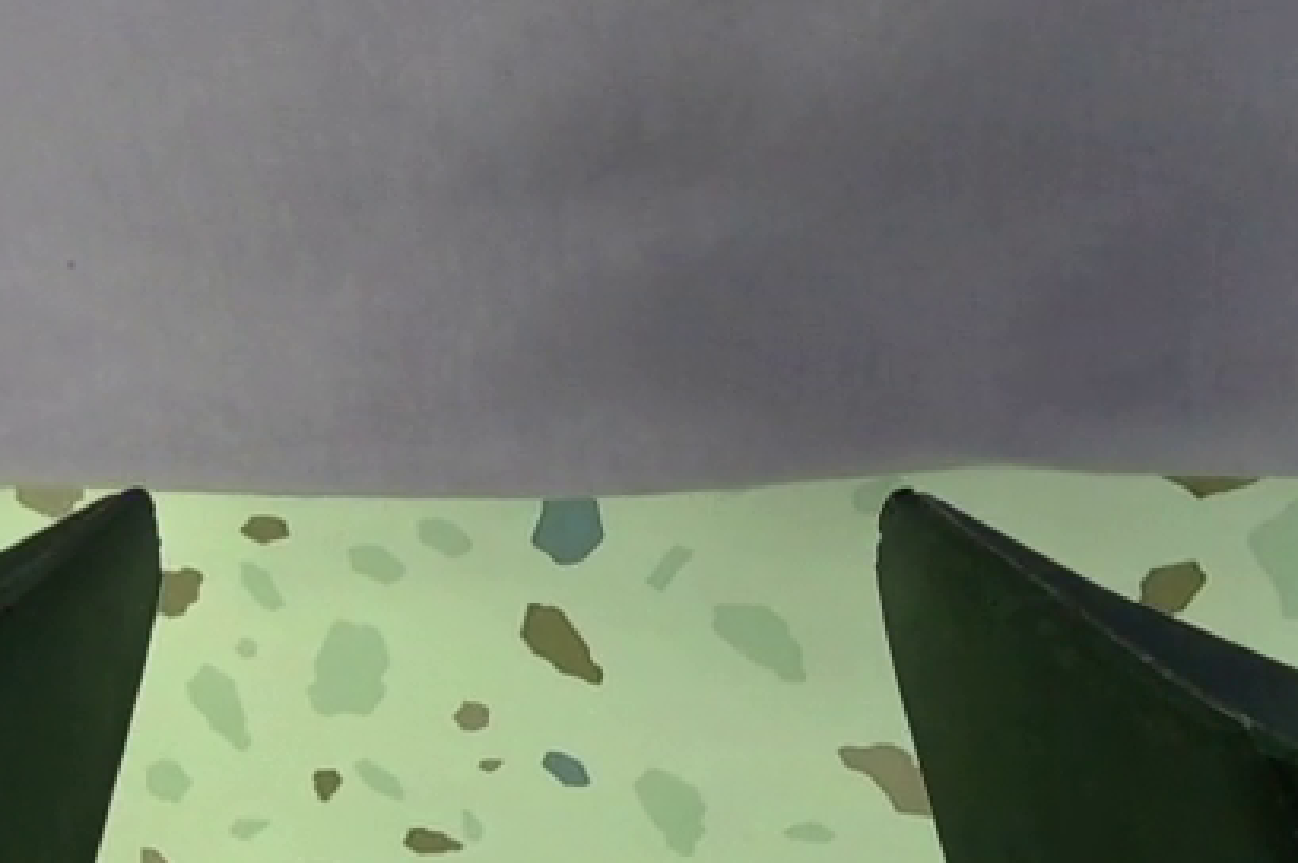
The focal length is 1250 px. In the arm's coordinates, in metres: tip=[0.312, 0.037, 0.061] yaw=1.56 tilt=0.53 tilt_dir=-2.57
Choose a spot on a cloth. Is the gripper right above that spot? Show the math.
Cloth: at (223, 39)
Going straight down, the gripper lands at: (622, 349)
Error right in the image ≈ -0.063 m
Error up in the image ≈ 0.044 m
Image right, in the arm's axes = (cos(yaw), sin(yaw)) = (cos(1.56), sin(1.56)) = (0.011, 1.000)
Image up, in the arm's axes = (-sin(yaw), cos(yaw)) = (-1.000, 0.011)
Move = error right × image right + error up × image up = -0.063 × (0.011, 1.000) + 0.044 × (-1.000, 0.011) = (-0.045, -0.063) m
New position = tip + move = (0.312, 0.037) + (-0.045, -0.063) = (0.267, -0.026) m
Distance to move = √((-0.045)² + (-0.063)²) = 0.077 m
Lined up (within 0.02 m)? 0.077 ≥ 0.02, so no
